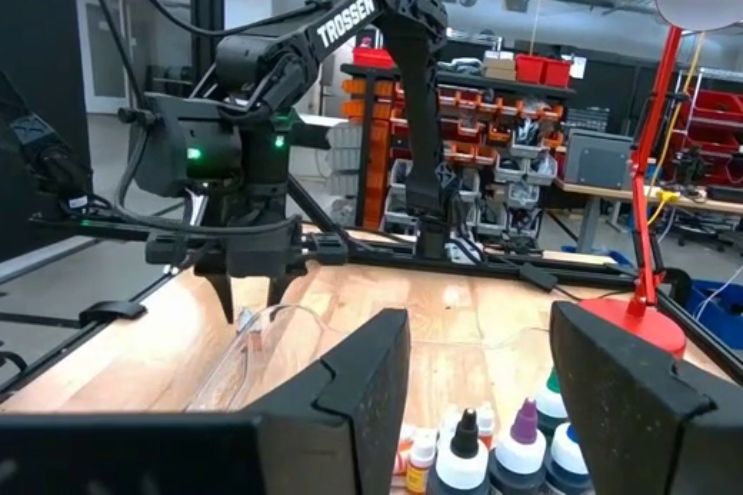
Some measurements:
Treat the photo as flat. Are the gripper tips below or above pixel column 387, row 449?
above
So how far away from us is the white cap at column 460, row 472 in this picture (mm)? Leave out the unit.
245
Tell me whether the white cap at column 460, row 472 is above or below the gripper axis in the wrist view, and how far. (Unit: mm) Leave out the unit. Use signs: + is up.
-147
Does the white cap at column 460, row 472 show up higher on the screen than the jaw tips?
no
